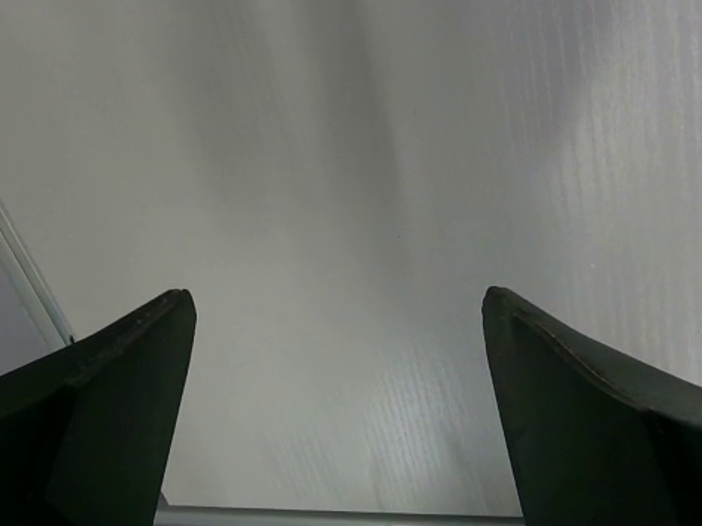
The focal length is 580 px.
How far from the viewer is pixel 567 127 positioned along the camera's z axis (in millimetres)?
179

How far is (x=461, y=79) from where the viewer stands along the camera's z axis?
178 mm

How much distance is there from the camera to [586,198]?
191 millimetres

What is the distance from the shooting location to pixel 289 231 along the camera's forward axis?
22.1 centimetres

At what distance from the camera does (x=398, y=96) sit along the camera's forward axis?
0.18 metres

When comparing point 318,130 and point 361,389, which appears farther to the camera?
point 361,389

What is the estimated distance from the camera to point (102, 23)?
0.19 m

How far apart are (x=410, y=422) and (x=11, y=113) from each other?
0.687 ft

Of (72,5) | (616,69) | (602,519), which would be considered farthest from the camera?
(72,5)

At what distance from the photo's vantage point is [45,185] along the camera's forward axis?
235mm

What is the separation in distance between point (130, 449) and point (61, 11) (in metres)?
0.16

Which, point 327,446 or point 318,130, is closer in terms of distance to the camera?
point 318,130

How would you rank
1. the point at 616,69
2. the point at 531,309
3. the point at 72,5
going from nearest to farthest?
the point at 531,309 → the point at 616,69 → the point at 72,5

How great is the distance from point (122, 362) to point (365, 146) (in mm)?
120

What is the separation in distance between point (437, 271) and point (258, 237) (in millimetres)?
70

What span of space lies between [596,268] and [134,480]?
161 millimetres

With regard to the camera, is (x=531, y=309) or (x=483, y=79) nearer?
(x=531, y=309)

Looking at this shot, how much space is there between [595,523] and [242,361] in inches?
7.78

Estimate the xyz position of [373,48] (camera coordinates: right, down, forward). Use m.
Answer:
(0.007, -0.067, 0.178)

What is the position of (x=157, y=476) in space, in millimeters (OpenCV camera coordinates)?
(-40, 44, 122)

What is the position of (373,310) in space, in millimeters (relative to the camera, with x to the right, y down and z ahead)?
(9, 19, 233)

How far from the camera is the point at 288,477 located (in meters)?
0.30

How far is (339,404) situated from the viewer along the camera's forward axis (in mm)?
266
